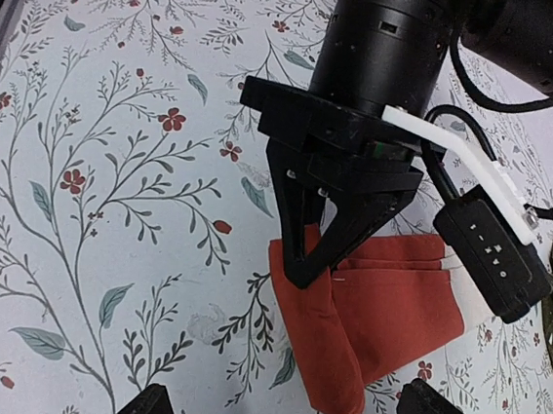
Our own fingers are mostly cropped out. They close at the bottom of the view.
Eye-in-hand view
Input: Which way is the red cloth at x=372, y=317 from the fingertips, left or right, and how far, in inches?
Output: 2.2 inches to the right.
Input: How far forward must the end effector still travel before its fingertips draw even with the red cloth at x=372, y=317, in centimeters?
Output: ~9.8 centimeters.
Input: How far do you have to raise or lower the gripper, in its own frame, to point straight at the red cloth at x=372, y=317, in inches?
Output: 1.9 inches down.
